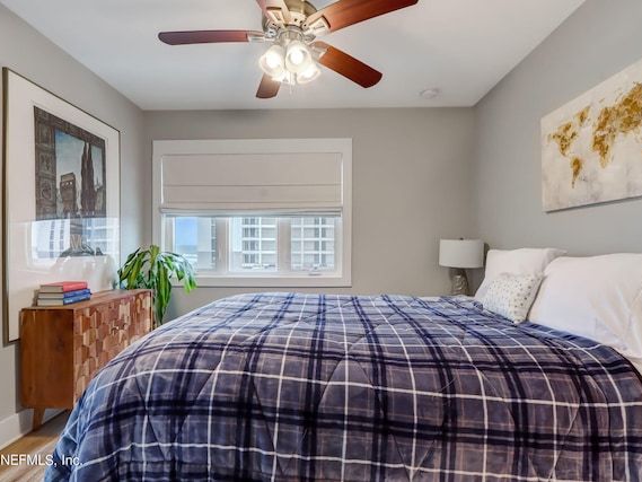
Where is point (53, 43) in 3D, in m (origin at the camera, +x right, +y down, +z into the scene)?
(-1.81, -1.34, 2.09)

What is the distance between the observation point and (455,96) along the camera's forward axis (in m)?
2.91

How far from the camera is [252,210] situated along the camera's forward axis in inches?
124

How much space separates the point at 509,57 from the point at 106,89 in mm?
3209

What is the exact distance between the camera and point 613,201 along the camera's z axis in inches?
63.2

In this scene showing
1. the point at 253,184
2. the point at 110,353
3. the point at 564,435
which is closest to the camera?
the point at 564,435

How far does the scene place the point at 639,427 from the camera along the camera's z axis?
38.5 inches

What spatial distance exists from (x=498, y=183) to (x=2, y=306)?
354cm

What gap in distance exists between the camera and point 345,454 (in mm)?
987

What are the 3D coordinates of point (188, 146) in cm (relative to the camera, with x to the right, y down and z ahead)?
(-135, -96, 317)

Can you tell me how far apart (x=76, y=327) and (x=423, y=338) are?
1.93m

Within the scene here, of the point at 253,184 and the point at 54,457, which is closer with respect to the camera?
the point at 54,457

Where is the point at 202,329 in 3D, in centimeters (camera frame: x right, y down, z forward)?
(-48, 36, 127)

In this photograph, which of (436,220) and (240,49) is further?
(436,220)

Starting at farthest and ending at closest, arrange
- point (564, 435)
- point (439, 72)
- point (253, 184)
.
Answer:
point (253, 184) → point (439, 72) → point (564, 435)

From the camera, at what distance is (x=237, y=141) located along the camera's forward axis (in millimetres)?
3152

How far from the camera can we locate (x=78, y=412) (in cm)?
107

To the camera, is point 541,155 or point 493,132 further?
point 493,132

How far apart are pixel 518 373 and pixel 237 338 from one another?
974 mm

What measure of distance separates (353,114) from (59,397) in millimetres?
3167

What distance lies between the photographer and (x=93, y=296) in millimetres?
2243

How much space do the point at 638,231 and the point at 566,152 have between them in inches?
25.0

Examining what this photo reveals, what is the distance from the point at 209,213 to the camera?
3.17 meters
